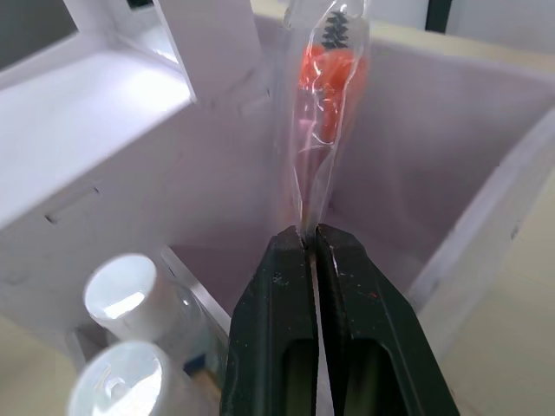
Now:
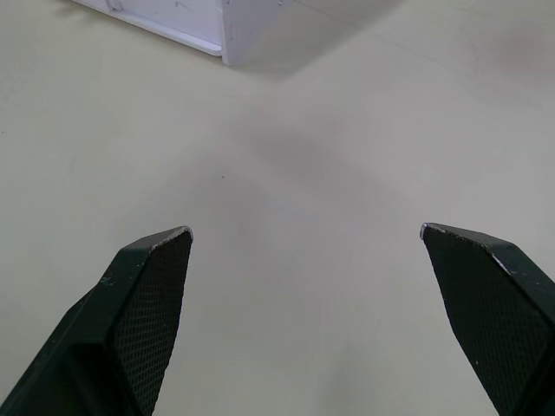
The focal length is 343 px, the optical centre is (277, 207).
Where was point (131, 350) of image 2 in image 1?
on the gripper
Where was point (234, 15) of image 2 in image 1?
out of view
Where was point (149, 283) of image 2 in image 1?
on the gripper
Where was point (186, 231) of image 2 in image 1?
on the gripper
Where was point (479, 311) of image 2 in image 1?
on the gripper
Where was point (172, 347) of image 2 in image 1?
on the gripper
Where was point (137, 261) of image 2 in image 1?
on the gripper
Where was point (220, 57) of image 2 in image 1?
out of view
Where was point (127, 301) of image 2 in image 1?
on the gripper
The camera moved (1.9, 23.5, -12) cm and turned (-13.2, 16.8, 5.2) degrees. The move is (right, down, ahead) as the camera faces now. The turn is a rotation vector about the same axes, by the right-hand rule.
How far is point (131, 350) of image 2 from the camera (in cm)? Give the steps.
Same point in image 1: it moves with the camera, so can't triangulate
Depth ~ 6.1 cm
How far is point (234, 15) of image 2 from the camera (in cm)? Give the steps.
Same point in image 1: out of view, so can't triangulate
Depth ~ 24.9 cm
